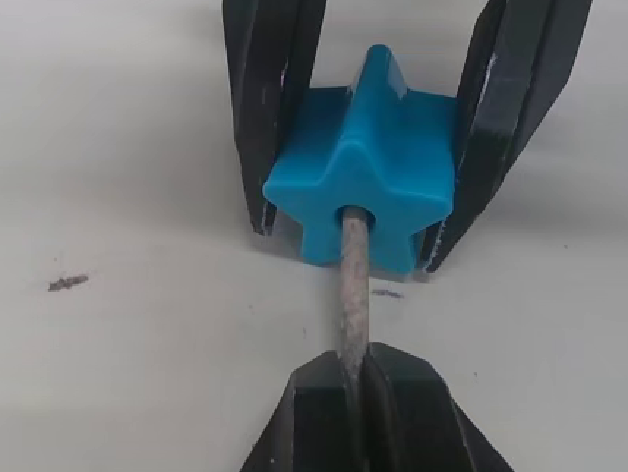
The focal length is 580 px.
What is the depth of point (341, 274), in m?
0.105
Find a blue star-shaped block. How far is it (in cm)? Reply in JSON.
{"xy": [369, 145], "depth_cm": 9.3}
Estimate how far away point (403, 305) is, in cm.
11.3
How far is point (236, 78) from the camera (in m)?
0.100
